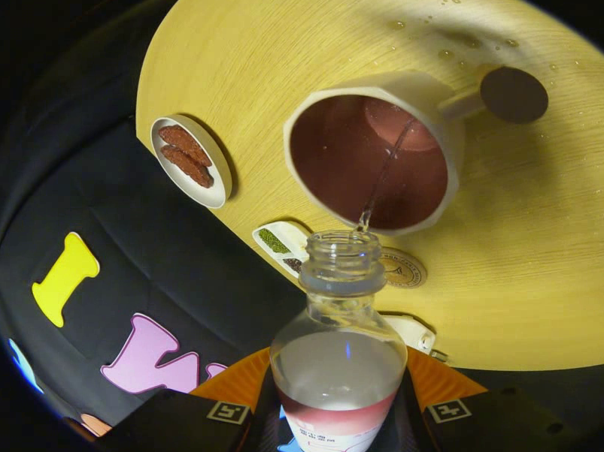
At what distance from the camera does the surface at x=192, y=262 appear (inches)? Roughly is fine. I'd say 24 inches.
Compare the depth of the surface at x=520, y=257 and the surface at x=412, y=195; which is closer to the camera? The surface at x=412, y=195, by the look of it.
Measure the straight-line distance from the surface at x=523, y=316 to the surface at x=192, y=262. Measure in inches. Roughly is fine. I get 29 inches.
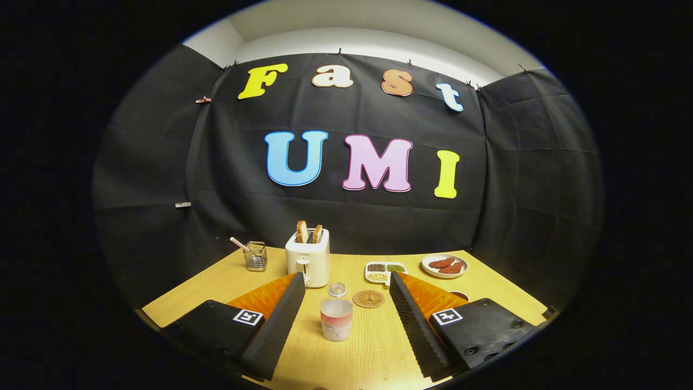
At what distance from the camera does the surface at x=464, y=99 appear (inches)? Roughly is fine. I'd say 35 inches.
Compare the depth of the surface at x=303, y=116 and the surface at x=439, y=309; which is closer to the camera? The surface at x=439, y=309, by the look of it.
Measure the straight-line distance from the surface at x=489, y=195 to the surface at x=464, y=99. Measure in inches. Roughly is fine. I get 32 inches.
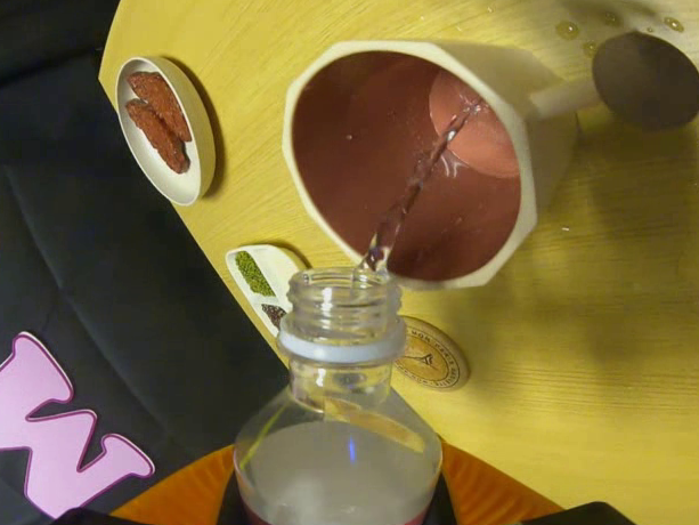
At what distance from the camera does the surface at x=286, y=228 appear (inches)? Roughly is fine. I'd say 14 inches.
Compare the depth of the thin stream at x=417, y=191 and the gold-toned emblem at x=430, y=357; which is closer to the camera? The thin stream, by the look of it.
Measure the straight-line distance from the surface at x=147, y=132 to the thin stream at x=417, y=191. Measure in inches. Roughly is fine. I get 15 inches.
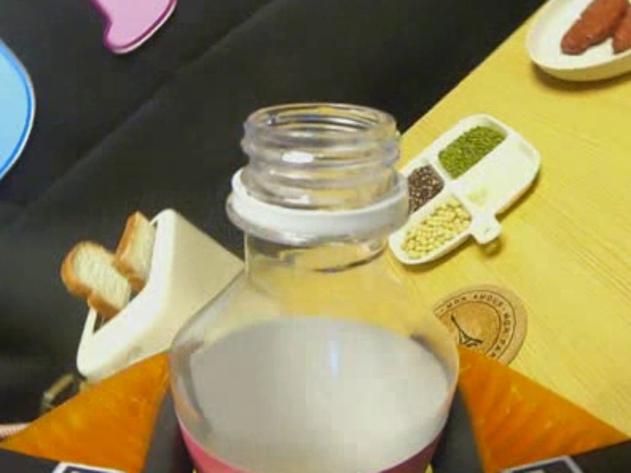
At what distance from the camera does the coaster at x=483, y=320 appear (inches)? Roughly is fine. I'd say 14 inches.
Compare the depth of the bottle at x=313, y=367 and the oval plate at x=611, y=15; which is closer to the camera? The bottle, by the look of it.
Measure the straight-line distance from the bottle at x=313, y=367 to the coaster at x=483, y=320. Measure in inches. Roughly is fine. I get 12 inches.
